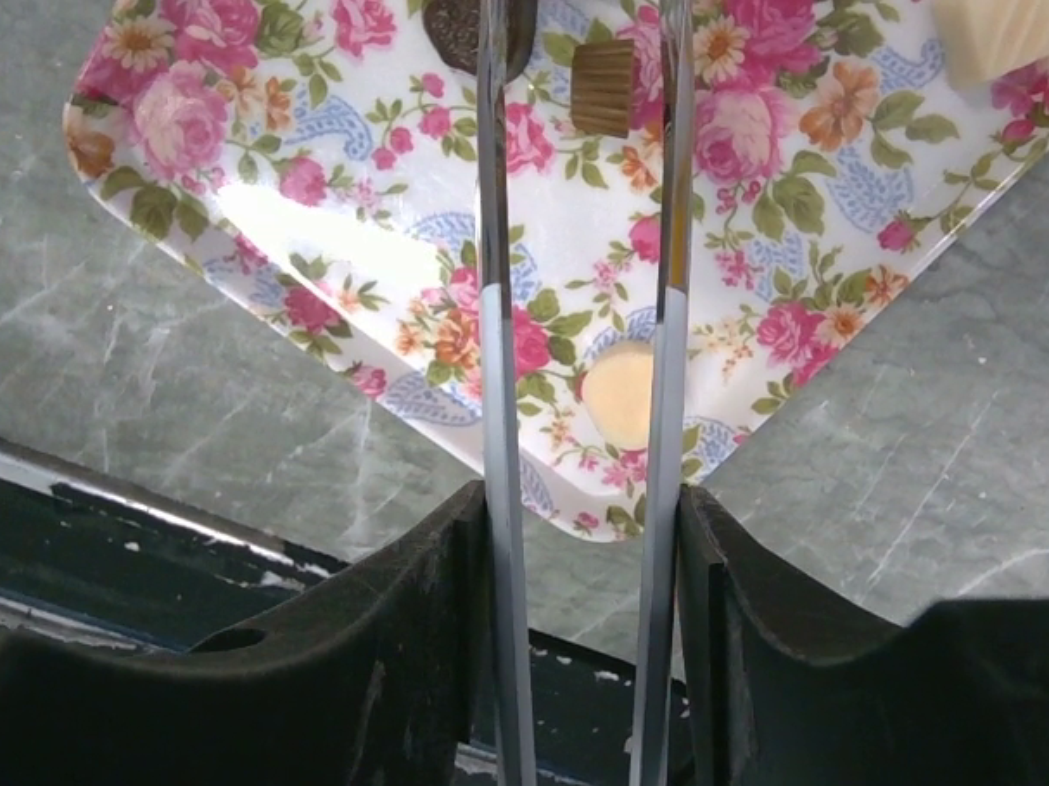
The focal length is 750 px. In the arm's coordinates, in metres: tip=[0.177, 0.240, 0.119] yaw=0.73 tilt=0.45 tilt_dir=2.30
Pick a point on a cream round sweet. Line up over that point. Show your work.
Cream round sweet: pixel (621, 377)
Going straight down, the gripper lands at: (601, 330)
Gap right in the image: about 0.006 m
Gap up in the image: about -0.010 m
Image right, in the arm's axes = (cos(yaw), sin(yaw)) = (cos(0.73), sin(0.73)) = (0.745, 0.667)
Image up, in the arm's axes = (-sin(yaw), cos(yaw)) = (-0.667, 0.745)
Move = gap right * image right + gap up * image up = 0.006 * (0.745, 0.667) + (-0.010) * (-0.667, 0.745) = (0.011, -0.003) m
Target = tip + move = (0.177, 0.240) + (0.011, -0.003) = (0.188, 0.237) m
Length of the move = sqrt(0.011^2 + (-0.003)^2) = 0.011 m
Lined up before the move (within 0.02 m)? 0.011 < 0.02, so yes
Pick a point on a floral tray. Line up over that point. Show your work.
Floral tray: pixel (270, 118)
Going straight down, the gripper lands at: (601, 330)
Gap right in the image: about -0.095 m
Gap up in the image: about 0.066 m
Image right, in the arm's axes = (cos(yaw), sin(yaw)) = (cos(0.73), sin(0.73)) = (0.745, 0.667)
Image up, in the arm's axes = (-sin(yaw), cos(yaw)) = (-0.667, 0.745)
Move = gap right * image right + gap up * image up = -0.095 * (0.745, 0.667) + 0.066 * (-0.667, 0.745) = (-0.115, -0.014) m
Target = tip + move = (0.177, 0.240) + (-0.115, -0.014) = (0.062, 0.226) m
Length of the move = sqrt((-0.115)^2 + (-0.014)^2) = 0.116 m
Lined up before the move (within 0.02 m)? 0.116 >= 0.02, so no
